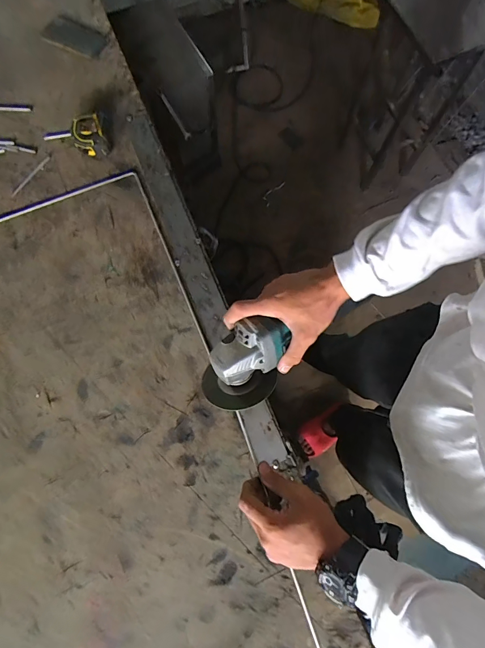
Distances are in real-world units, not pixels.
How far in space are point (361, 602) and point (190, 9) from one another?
7.349 ft

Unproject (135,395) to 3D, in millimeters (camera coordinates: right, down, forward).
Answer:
(-179, 118, 564)

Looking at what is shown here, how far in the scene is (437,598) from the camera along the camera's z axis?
32.0cm

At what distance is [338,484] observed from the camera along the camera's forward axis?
124.9cm

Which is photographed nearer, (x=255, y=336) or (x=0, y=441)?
(x=255, y=336)

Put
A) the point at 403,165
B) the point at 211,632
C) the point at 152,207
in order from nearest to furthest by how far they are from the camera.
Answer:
the point at 211,632
the point at 152,207
the point at 403,165

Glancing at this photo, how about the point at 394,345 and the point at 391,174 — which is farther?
the point at 391,174

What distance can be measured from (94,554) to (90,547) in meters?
0.01

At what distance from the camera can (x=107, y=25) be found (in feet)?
2.46

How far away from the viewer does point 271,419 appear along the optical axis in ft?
1.83

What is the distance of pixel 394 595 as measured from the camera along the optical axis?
0.33 metres

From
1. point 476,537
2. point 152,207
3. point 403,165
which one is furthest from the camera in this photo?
point 403,165

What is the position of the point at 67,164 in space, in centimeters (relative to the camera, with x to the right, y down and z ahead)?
(-34.4, -31.2, 66.7)

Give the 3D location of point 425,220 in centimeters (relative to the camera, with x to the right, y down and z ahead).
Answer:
(19.1, -10.8, 35.3)

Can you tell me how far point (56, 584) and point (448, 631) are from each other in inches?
20.37

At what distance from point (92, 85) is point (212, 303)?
571 millimetres

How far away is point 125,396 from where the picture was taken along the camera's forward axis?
0.56 m

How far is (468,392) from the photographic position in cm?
36.6

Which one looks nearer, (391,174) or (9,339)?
(9,339)

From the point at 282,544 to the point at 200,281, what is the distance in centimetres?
41.6

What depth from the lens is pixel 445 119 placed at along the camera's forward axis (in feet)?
5.13

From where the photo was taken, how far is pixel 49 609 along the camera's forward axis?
49.7cm

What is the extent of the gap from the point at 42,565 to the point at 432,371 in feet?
2.04
